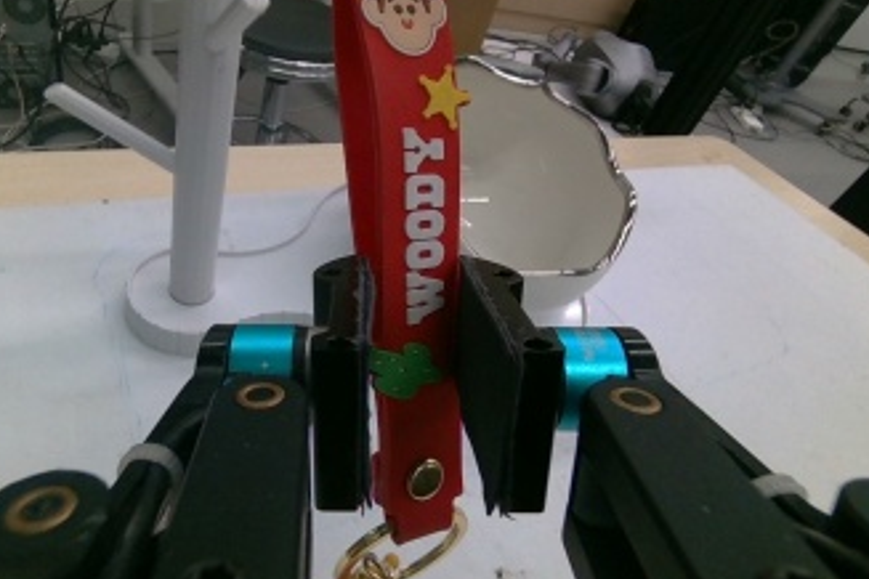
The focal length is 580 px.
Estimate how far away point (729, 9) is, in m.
1.210
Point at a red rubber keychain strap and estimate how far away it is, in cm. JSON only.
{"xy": [399, 96], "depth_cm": 9.5}
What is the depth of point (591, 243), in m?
0.287
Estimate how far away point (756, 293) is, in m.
0.416
